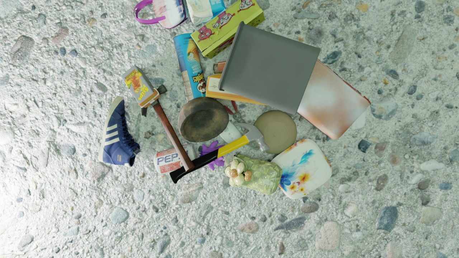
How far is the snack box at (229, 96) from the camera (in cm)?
104.1
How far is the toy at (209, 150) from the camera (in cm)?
111.7
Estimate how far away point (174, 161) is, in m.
1.07
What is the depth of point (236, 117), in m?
1.09
